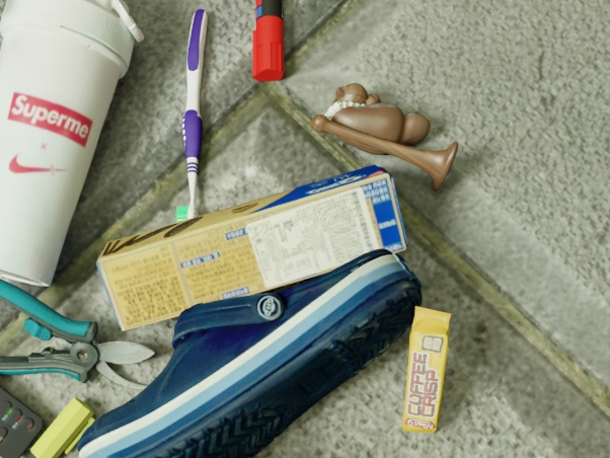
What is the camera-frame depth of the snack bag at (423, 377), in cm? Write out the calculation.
Edge pixels: (431, 309), (421, 432)
Real size across the line of sight: about 8.2 cm
Size in the image = sqrt((431 - 421)^2 + (432 - 309)^2) = 123 px
Focal length: about 930 px
Distance from the camera = focal length * real size / size in the image = 930 * 8.2 / 123 = 62.0 cm
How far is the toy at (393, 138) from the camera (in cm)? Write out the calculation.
Edge pixels: (332, 104), (452, 163)
Real size across the line of sight: about 9.5 cm
Size in the image = sqrt((452 - 332)^2 + (163 - 104)^2) = 134 px
Distance from the camera = focal length * real size / size in the image = 930 * 9.5 / 134 = 65.9 cm
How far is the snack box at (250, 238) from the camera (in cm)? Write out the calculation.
Edge pixels: (105, 289), (398, 205)
Real size across the line of sight: about 21.2 cm
Size in the image = sqrt((398 - 105)^2 + (289 - 205)^2) = 305 px
Distance from the camera = focal length * real size / size in the image = 930 * 21.2 / 305 = 64.6 cm
